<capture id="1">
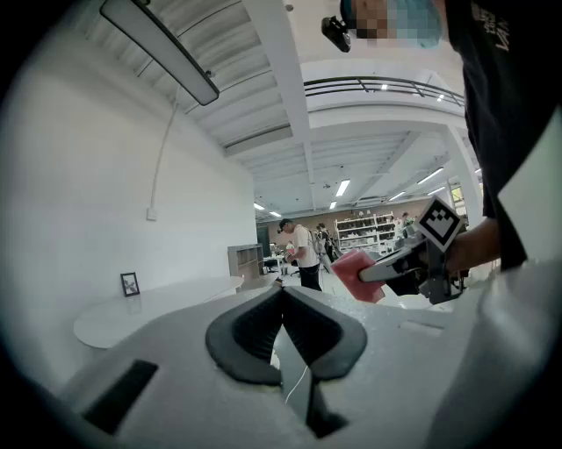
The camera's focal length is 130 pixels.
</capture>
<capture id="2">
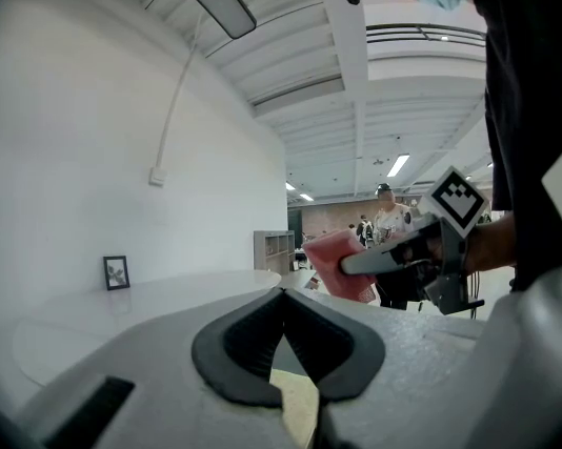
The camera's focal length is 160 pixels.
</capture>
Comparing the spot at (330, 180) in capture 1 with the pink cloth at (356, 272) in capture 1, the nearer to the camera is the pink cloth at (356, 272) in capture 1.
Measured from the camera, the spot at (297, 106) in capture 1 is 118 centimetres away.
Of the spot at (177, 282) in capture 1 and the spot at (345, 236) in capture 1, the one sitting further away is the spot at (345, 236) in capture 1.
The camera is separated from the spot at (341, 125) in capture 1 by 142 centimetres.
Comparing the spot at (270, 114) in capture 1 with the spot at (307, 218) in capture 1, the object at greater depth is the spot at (307, 218) in capture 1.
